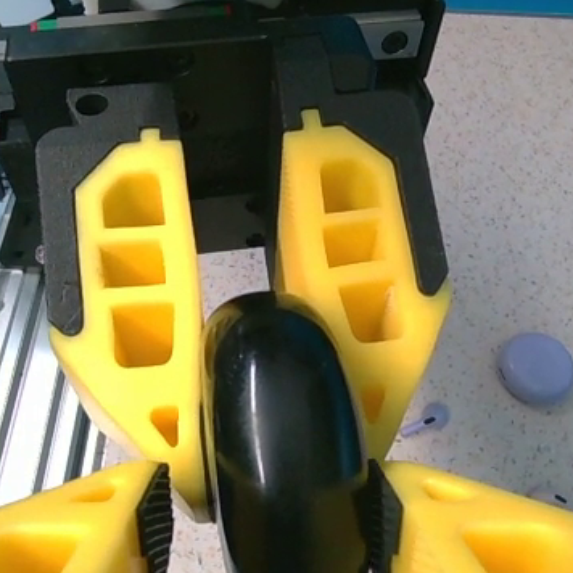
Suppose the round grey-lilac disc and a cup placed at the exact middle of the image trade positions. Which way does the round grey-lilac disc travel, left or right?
left
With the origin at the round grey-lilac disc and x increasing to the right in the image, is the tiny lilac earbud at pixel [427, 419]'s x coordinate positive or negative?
negative
